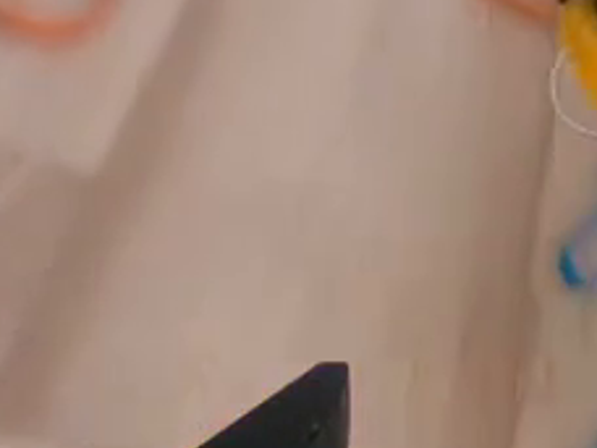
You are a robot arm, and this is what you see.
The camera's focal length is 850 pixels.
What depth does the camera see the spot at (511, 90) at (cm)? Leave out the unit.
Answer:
31.2
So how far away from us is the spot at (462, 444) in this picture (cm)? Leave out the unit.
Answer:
23.9
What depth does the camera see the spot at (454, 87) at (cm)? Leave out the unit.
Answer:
30.7
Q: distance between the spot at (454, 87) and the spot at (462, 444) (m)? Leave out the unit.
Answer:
0.133
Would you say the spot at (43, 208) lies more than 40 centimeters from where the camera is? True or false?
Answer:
False
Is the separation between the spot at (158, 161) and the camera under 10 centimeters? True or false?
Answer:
False
